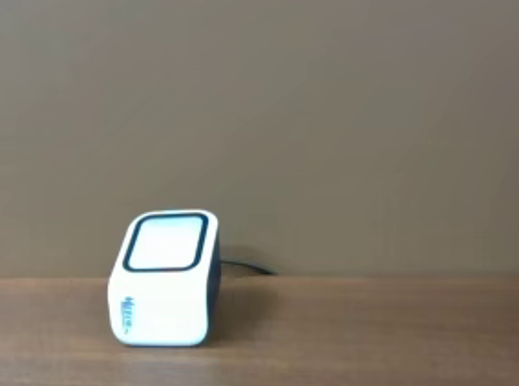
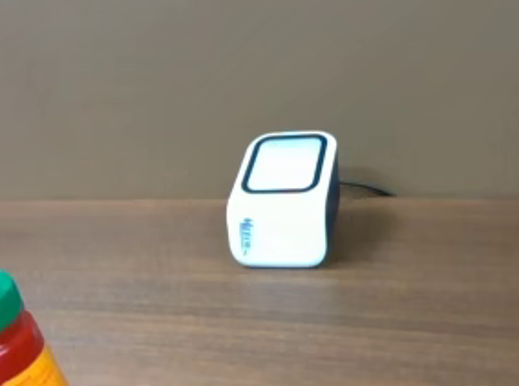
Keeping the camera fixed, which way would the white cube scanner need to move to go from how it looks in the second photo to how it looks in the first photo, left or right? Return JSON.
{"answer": "left"}
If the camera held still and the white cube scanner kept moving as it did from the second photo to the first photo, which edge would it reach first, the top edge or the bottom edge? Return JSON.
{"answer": "the bottom edge"}
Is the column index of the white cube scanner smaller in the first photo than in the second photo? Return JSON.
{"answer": "yes"}
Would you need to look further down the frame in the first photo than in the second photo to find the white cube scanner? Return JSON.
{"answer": "yes"}
